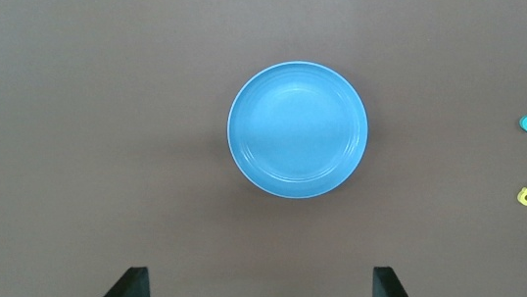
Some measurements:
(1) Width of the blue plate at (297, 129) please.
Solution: 0.196 m
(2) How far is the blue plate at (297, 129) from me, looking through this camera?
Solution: 0.553 m
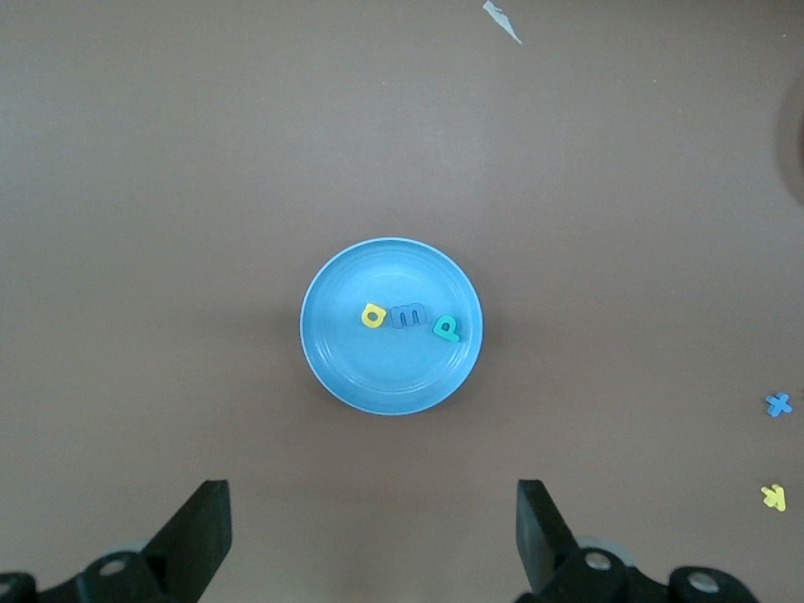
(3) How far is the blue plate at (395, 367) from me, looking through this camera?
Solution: 0.553 m
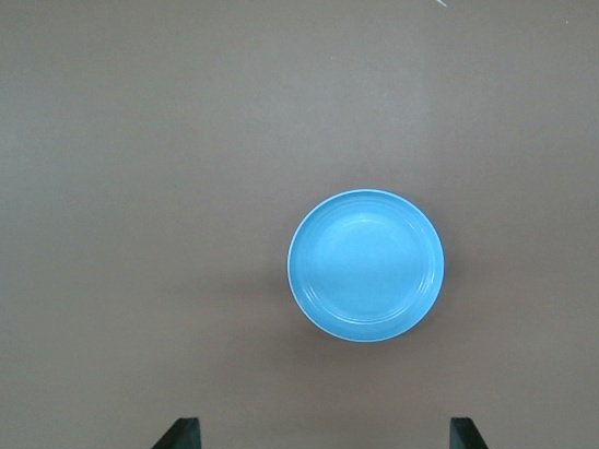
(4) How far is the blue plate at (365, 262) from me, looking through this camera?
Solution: 0.553 m
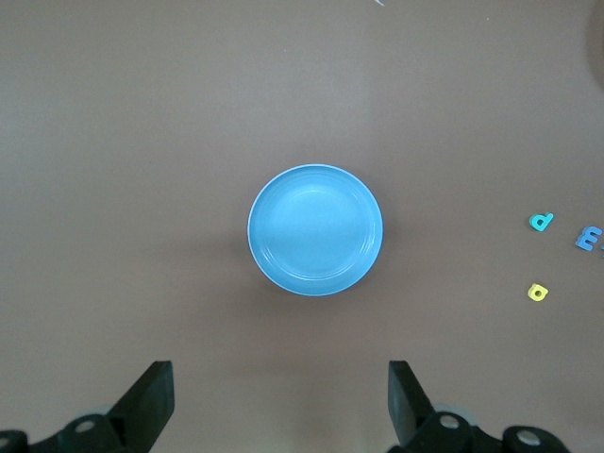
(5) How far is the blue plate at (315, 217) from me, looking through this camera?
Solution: 0.550 m
